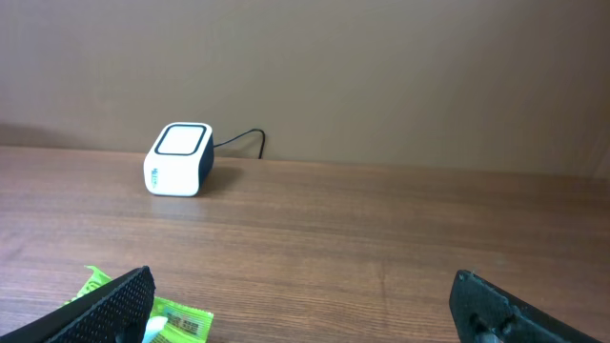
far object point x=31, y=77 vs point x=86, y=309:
point x=31, y=77
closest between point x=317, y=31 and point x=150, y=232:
point x=150, y=232
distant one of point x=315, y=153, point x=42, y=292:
point x=315, y=153
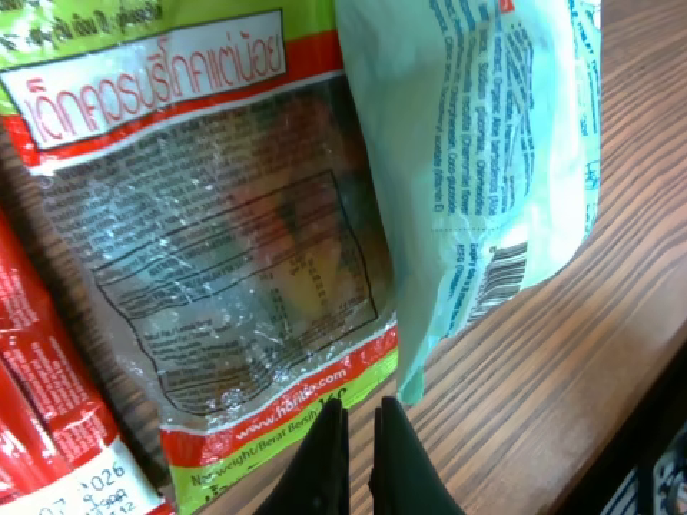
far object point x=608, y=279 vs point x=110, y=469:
point x=608, y=279
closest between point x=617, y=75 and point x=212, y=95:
point x=212, y=95
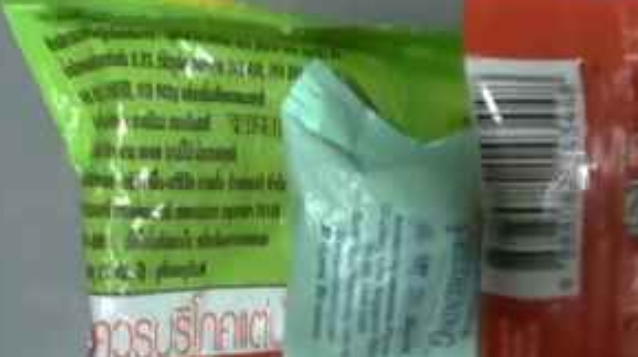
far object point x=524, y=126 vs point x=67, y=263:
point x=67, y=263
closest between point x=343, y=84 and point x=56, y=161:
point x=343, y=84
